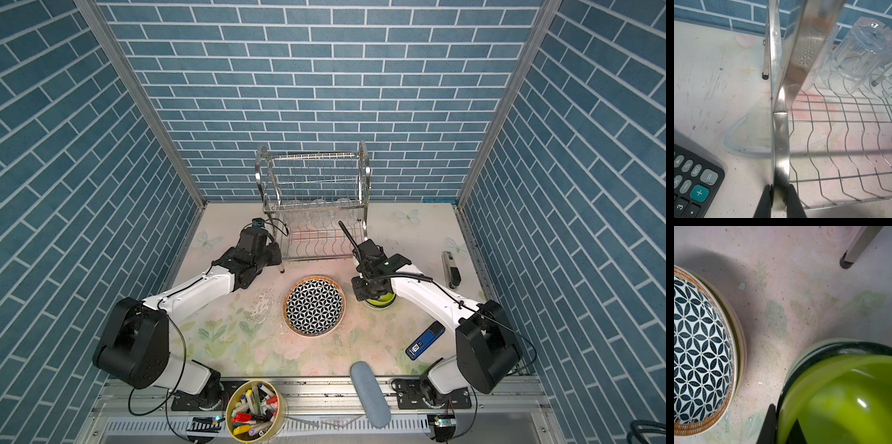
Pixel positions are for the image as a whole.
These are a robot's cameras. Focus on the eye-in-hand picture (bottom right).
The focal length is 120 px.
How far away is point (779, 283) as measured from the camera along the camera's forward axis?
17.2 cm

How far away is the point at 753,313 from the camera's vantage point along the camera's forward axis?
179 mm

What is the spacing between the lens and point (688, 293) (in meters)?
0.153

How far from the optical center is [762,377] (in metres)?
0.185

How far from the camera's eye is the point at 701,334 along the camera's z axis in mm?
165

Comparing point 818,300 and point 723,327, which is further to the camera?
point 818,300

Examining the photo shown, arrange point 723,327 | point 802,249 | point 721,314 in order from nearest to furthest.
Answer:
point 721,314
point 723,327
point 802,249

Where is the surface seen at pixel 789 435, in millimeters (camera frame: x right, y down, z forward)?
(3, 51, 64)

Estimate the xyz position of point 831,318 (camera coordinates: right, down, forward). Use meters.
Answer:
(0.065, -0.020, 0.169)

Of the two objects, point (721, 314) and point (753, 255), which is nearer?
point (721, 314)

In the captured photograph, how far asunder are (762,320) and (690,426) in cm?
16.5

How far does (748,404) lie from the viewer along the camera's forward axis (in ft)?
0.628

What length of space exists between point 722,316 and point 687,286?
0.067 metres

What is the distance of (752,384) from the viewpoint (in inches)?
7.40

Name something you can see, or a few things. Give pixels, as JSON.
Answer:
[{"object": "lime bowl", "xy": [866, 395]}]

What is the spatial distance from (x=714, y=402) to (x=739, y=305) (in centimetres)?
13.1

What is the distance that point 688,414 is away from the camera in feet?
0.545

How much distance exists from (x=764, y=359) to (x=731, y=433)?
136 mm
